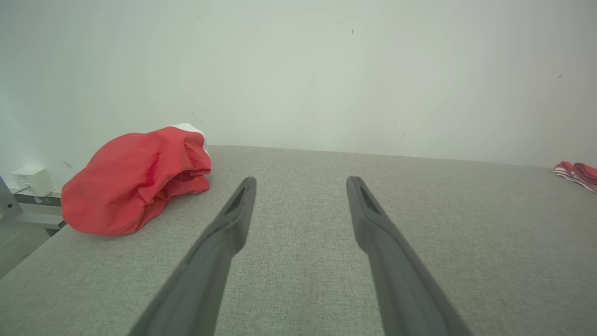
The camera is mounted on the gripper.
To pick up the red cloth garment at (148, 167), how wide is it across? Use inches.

Roughly 4.4 inches.

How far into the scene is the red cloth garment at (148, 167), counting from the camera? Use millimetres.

Roughly 262 millimetres from the viewpoint.

